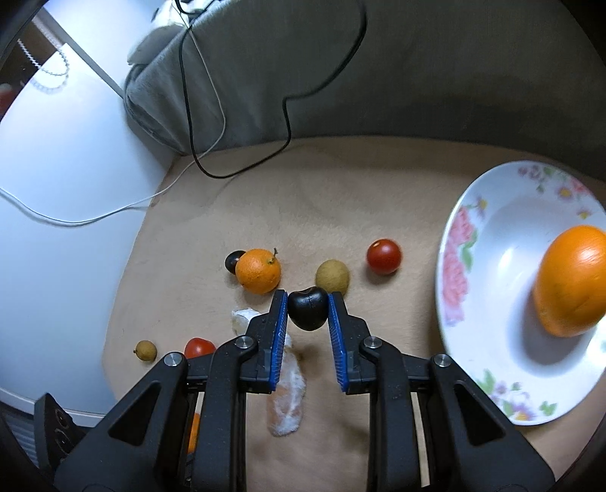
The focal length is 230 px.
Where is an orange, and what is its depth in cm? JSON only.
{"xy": [257, 267], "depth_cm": 17.2}
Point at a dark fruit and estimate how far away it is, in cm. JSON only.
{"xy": [308, 306], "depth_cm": 11.4}
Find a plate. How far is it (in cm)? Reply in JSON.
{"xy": [499, 231], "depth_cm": 12.0}
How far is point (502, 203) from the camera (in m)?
0.120
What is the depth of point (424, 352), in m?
0.123
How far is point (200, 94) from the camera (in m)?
0.229
